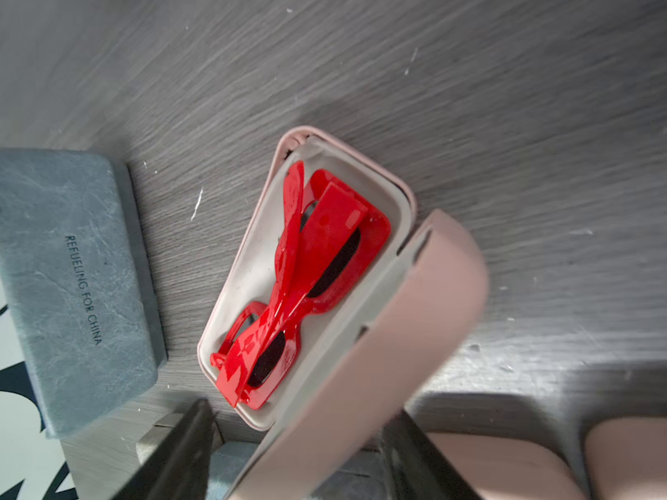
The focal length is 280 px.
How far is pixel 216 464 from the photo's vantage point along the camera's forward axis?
0.600 feet

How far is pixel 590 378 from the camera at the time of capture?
11.3cm

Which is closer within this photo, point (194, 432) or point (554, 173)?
point (194, 432)

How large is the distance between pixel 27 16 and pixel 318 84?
0.29 metres

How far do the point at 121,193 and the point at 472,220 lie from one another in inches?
8.55

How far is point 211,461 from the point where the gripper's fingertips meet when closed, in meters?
0.15

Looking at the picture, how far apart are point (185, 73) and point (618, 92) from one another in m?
0.19

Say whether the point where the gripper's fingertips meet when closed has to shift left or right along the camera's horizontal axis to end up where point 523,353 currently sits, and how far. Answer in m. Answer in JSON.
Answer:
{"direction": "right", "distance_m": 0.084}

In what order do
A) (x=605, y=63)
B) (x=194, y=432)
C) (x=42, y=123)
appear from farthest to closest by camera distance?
(x=42, y=123) > (x=605, y=63) > (x=194, y=432)

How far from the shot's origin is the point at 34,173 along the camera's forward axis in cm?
13.5

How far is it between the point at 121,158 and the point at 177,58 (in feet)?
0.29

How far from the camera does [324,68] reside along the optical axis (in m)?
0.13

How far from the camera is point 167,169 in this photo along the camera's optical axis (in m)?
0.18

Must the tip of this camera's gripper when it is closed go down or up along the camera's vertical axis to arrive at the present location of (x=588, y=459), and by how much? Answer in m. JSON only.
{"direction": "down", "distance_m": 0.021}

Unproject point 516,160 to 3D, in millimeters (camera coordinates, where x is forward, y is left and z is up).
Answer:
(107, -64, 30)

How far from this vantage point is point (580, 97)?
98mm

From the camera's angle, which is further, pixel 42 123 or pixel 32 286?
pixel 42 123

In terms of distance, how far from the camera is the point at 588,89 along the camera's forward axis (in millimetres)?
97

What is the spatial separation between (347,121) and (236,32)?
7.6cm

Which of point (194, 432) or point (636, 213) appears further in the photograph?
point (636, 213)

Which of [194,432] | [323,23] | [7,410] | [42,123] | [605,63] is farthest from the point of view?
[7,410]

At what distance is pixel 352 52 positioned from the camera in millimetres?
121

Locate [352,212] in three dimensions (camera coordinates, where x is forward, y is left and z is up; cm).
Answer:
(10.9, -0.6, 1.3)

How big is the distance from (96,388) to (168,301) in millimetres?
67

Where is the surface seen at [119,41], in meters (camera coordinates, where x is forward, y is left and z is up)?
(0.174, 0.144, 0.131)

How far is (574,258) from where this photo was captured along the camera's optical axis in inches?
4.22

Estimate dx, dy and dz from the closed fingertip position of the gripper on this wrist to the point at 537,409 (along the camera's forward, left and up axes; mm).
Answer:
(27, -91, -9)
